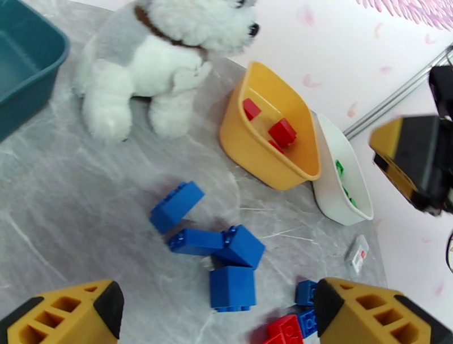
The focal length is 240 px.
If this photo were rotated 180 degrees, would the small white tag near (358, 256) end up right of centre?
no
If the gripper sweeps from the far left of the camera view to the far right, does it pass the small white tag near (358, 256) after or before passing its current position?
after
